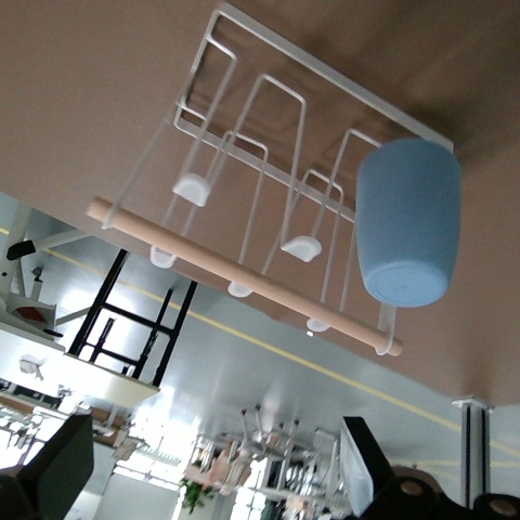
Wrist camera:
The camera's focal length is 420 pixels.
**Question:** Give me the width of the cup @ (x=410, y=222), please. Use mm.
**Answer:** 68 millimeters

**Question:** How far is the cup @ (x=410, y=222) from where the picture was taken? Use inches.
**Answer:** 10.5 inches

